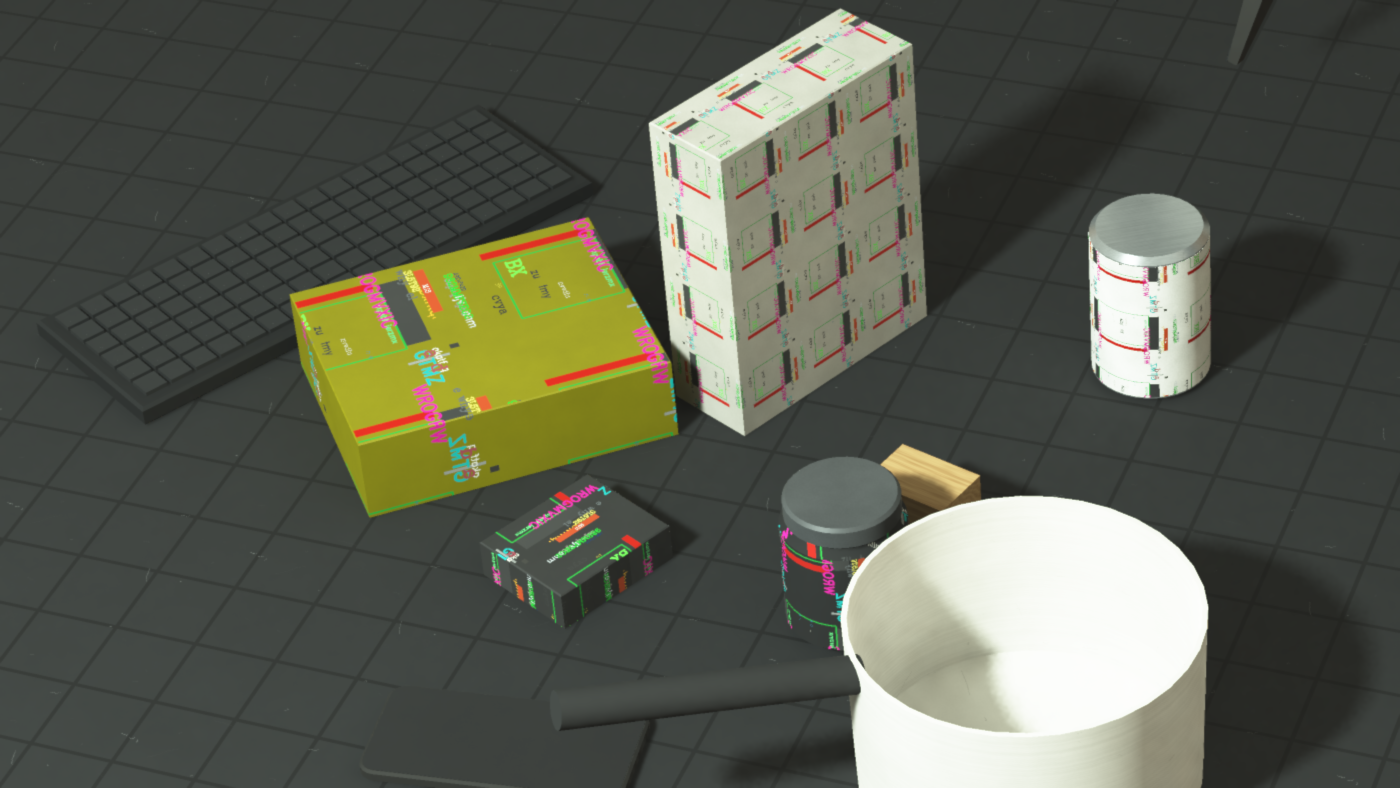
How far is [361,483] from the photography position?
103.33 inches

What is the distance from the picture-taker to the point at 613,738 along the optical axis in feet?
8.018

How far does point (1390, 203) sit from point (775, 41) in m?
0.466

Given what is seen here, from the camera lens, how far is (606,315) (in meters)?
2.678

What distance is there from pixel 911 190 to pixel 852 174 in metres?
0.063

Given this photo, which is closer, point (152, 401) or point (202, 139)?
point (152, 401)

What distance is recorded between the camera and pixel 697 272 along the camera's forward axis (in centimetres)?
261.5

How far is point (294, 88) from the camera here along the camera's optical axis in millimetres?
3014

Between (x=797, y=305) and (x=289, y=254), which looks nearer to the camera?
(x=797, y=305)

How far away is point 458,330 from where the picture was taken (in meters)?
2.678

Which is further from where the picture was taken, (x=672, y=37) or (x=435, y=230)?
(x=672, y=37)

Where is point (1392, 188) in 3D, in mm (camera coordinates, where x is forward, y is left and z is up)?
(2820, -456, 135)

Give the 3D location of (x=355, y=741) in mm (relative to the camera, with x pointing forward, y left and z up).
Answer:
(2471, 199, -200)

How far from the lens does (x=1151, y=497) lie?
258.9 centimetres

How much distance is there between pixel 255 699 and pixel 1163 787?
1.781 feet

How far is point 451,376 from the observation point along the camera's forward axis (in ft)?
8.665

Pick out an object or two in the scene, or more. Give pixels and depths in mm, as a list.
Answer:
- can (1150, 296): 2610 mm
- box (576, 551): 2549 mm

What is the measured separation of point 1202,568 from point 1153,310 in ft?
0.577
